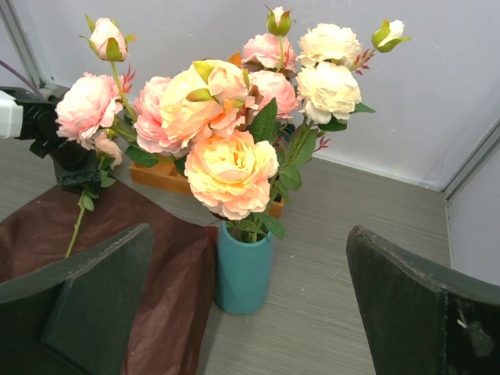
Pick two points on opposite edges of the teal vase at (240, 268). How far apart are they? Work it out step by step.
Actual size ≈ 8.4 cm
Edges: (217, 267), (270, 271)
Size in the image = √((270 − 217)² + (271 − 267)²) = 53 px
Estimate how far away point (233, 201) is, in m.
0.272
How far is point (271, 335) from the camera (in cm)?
58.4
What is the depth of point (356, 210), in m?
0.786
